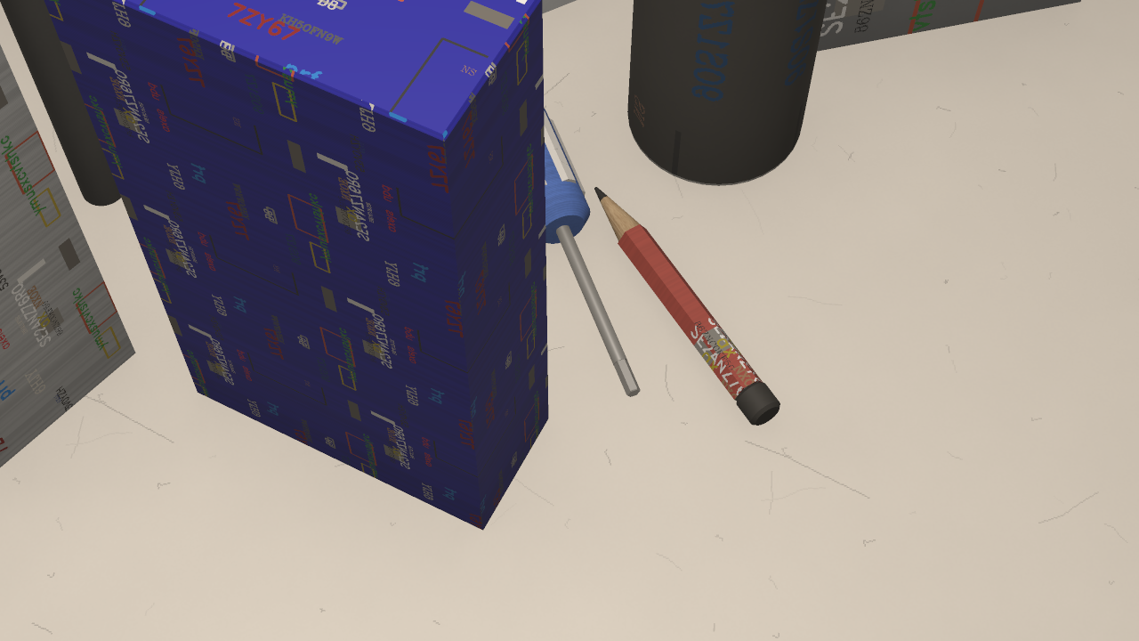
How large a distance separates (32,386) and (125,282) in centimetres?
5.3

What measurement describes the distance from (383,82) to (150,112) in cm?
6.6

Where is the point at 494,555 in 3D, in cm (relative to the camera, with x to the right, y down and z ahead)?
(-2.0, 6.2, 44.9)

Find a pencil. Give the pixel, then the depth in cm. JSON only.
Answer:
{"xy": [691, 315], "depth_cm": 47.6}

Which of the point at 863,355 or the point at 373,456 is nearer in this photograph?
the point at 373,456

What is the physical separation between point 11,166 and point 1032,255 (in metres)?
0.28

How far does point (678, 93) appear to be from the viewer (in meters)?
0.47

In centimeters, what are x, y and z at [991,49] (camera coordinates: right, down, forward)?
(13.3, -8.5, 53.7)

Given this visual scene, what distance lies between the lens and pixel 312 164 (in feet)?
1.09

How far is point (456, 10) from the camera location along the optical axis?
31.8 cm

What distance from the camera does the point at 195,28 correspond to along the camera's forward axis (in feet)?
1.03

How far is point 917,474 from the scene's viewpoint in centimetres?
46.2

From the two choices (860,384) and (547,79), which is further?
(547,79)

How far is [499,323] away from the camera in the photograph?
38.5 centimetres

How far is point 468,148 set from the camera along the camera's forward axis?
0.32 meters

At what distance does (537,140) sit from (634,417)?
13.5 centimetres

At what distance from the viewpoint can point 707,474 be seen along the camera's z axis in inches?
18.17

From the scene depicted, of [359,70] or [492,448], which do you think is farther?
[492,448]
